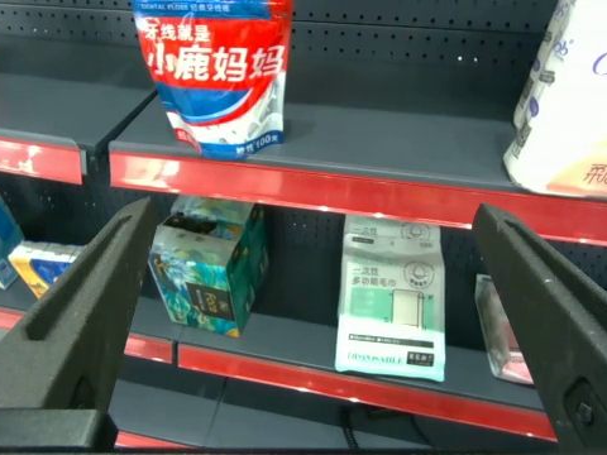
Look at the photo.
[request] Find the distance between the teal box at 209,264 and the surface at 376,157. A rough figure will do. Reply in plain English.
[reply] Roughly 28 centimeters in a straight line.
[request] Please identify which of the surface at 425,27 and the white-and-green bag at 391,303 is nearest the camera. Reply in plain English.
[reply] Should be the surface at 425,27.
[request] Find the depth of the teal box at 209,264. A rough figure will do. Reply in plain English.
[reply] Looks like 57 centimeters.
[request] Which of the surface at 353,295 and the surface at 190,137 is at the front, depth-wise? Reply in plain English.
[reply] That's the surface at 190,137.
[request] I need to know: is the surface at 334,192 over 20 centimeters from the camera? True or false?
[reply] True
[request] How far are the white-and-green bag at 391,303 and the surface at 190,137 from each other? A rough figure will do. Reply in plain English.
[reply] ~41 centimeters
